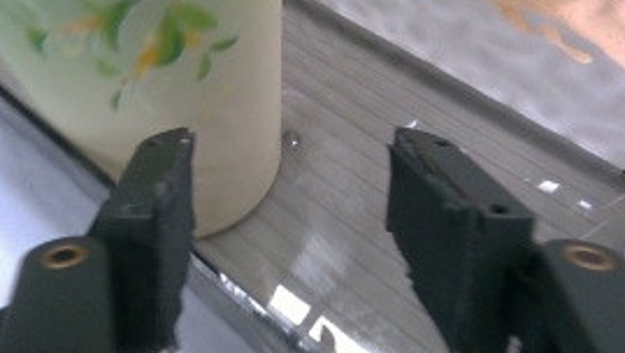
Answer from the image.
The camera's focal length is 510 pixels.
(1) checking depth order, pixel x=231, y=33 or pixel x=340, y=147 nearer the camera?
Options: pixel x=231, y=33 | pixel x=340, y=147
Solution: pixel x=231, y=33
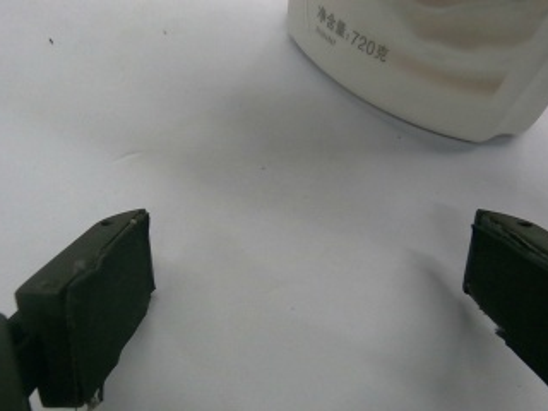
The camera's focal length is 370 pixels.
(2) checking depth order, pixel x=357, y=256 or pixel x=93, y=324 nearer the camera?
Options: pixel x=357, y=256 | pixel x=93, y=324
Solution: pixel x=93, y=324
